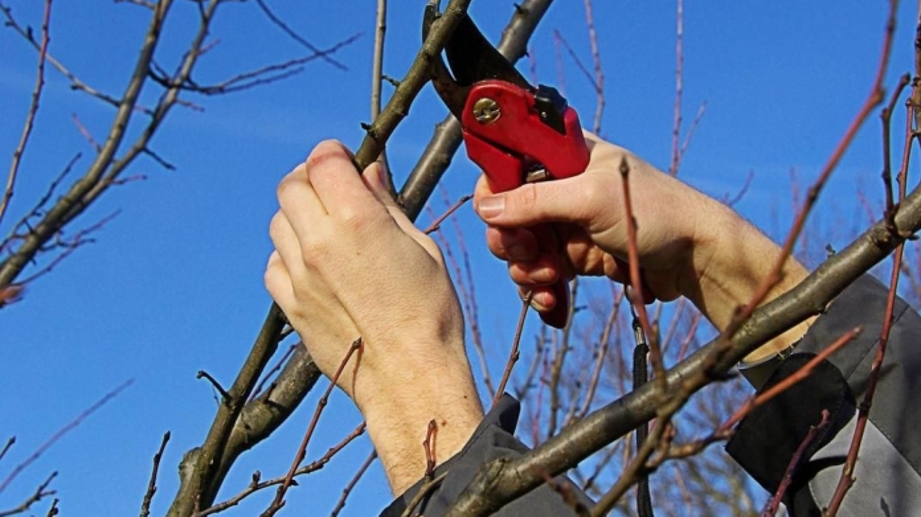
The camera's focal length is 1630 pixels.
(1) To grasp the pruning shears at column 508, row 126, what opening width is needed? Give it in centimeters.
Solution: About 6.2cm
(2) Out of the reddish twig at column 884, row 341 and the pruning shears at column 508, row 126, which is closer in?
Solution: The reddish twig
